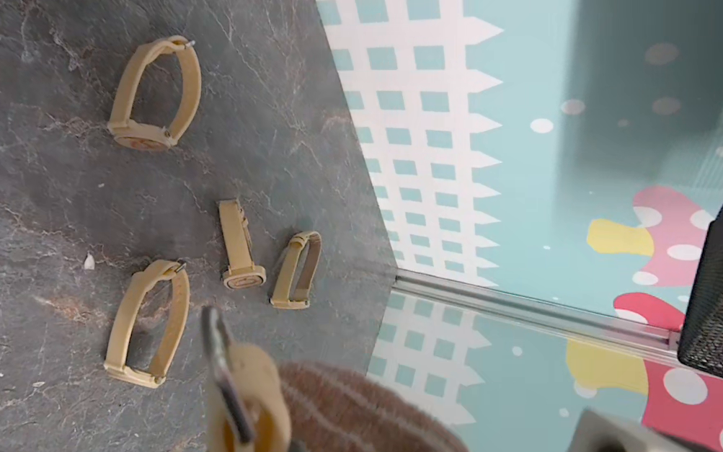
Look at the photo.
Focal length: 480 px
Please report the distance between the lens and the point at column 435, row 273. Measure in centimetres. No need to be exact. 92 centimetres from the camera.
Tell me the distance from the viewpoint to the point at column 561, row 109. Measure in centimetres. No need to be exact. Its depth is about 54 centimetres.
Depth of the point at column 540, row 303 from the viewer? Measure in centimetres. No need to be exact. Maybe 88 centimetres.
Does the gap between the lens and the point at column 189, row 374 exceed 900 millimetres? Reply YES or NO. NO
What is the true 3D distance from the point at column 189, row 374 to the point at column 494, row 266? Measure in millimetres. Somewhere around 583 millimetres.
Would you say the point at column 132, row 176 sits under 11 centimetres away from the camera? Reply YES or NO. NO
